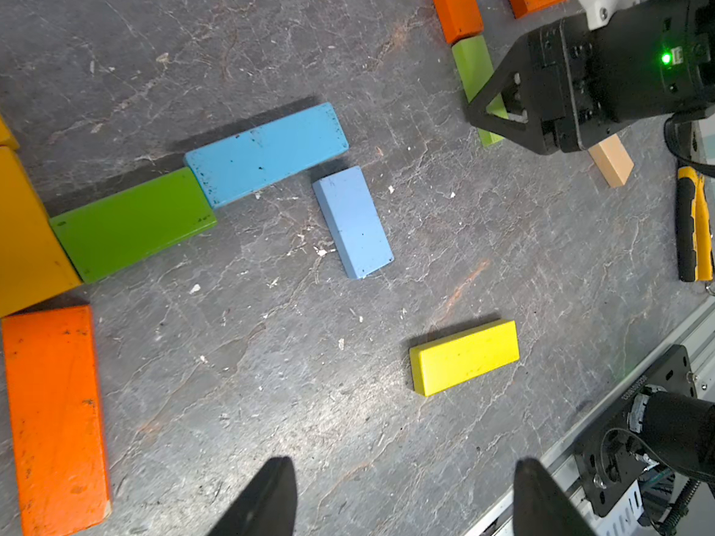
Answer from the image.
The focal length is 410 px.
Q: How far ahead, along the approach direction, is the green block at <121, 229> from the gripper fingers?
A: 4.2 inches
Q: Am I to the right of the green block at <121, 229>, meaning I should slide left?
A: Yes
